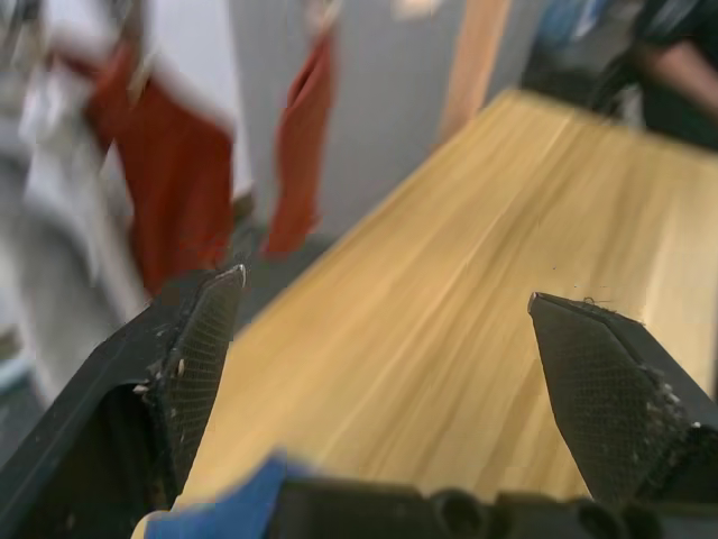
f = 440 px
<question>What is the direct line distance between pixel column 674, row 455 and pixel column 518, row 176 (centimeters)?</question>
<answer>39.6</answer>
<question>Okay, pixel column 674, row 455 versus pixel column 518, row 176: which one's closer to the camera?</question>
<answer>pixel column 674, row 455</answer>
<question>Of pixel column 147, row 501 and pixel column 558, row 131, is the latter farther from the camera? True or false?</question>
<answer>True.</answer>
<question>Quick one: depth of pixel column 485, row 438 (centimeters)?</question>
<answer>24.0</answer>
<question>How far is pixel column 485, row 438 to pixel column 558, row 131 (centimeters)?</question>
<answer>38.3</answer>
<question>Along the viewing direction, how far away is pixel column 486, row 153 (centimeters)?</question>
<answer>45.3</answer>
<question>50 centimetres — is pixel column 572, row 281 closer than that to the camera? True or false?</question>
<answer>True.</answer>
